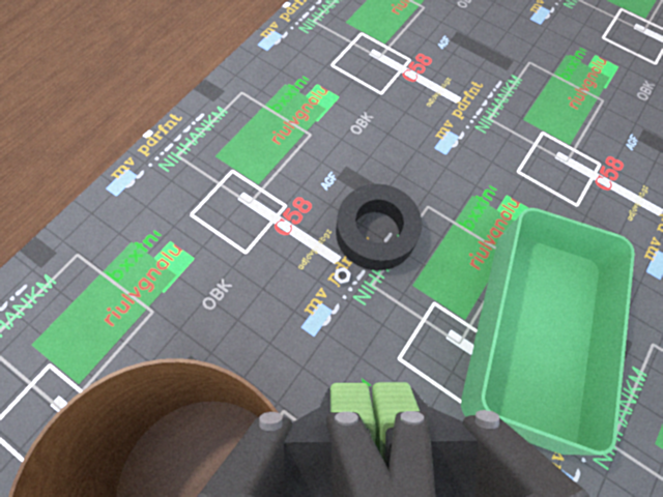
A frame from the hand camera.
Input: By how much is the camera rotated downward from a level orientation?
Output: About 67 degrees.
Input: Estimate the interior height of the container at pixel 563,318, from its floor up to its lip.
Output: About 0.04m.
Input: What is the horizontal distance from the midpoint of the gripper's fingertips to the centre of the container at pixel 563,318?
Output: About 0.14m.
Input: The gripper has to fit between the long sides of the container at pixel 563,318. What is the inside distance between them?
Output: About 0.07m.
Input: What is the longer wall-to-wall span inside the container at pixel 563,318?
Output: About 0.13m.
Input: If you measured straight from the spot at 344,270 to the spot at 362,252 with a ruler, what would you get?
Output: About 0.02m.
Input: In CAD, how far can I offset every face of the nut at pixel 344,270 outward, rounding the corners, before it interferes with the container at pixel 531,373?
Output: About 0.09m.
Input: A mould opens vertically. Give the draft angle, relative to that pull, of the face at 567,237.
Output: About 0 degrees.
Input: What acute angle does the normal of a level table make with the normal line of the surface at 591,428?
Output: About 90 degrees.
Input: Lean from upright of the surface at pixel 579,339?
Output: About 90 degrees.
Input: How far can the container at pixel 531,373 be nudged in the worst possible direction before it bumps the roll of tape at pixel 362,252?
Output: About 0.05m.
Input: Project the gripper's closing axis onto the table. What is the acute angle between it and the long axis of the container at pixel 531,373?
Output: About 70 degrees.
